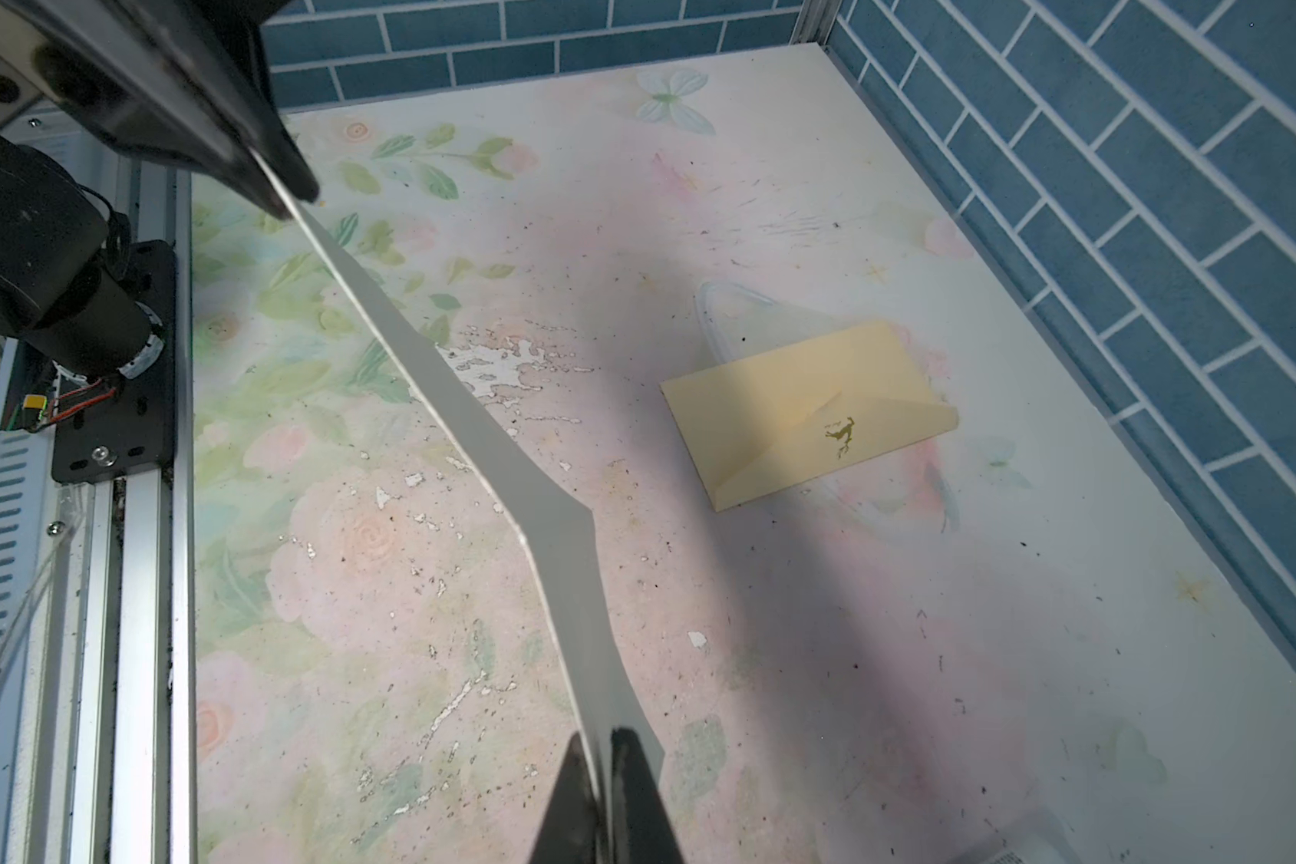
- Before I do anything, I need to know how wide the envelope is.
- 11.0 cm
